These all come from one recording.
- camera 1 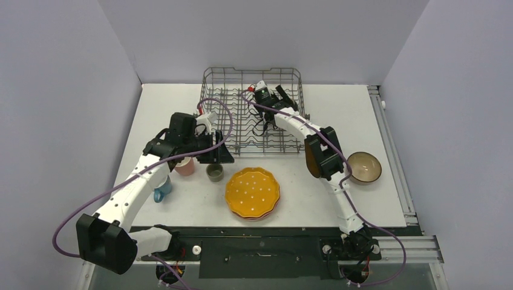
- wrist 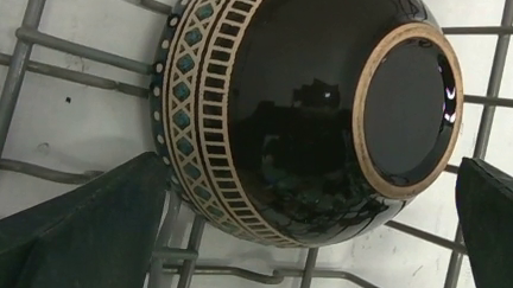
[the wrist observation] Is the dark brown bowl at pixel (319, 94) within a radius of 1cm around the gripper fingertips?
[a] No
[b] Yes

a

